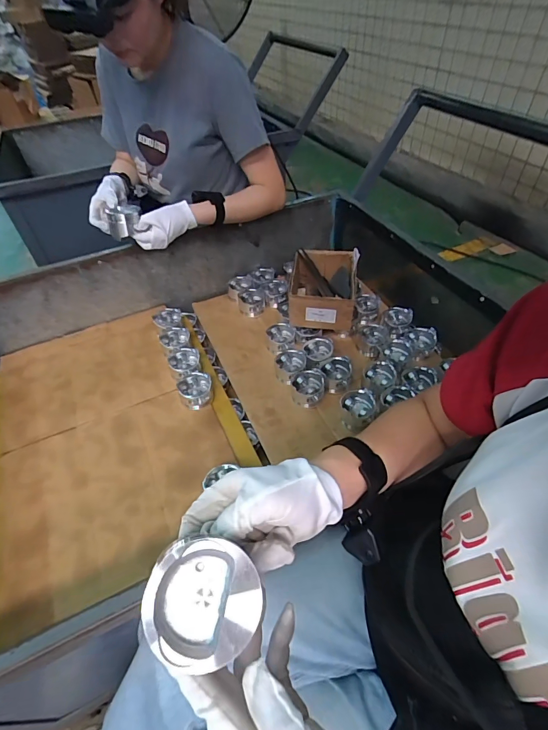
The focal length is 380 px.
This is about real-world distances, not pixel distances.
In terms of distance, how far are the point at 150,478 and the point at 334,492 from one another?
51.0cm

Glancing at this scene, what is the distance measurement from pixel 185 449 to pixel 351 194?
852 millimetres

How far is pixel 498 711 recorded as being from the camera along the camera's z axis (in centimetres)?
21.6

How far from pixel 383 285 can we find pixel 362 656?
1.566m

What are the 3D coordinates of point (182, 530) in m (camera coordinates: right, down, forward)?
(-0.070, 0.126, 0.285)

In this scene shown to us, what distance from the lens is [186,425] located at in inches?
30.95

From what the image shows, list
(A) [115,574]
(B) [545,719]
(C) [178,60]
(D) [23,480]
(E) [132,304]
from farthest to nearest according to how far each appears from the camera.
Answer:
(E) [132,304], (C) [178,60], (D) [23,480], (A) [115,574], (B) [545,719]

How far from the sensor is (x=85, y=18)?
0.608 meters

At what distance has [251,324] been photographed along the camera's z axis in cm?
101.1

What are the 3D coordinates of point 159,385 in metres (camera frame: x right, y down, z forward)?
(-0.262, 0.048, 0.859)

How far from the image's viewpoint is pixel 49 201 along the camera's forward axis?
1.269m

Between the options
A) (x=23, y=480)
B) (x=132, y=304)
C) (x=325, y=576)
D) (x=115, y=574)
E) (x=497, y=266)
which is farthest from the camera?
(x=497, y=266)

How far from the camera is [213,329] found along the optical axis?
994 mm

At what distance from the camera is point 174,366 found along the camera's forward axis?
0.881 meters

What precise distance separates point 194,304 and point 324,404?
47.5 centimetres

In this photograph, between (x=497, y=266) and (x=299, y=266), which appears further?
(x=497, y=266)

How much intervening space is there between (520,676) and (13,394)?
3.173ft

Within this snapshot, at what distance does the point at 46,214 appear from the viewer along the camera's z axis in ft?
4.247

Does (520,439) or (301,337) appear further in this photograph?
(301,337)

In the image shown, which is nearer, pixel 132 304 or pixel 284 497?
pixel 284 497

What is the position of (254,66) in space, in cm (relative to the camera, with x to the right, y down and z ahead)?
(-8.9, -134.8, 169.8)

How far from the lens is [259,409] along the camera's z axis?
81.7 centimetres

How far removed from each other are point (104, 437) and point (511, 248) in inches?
82.21
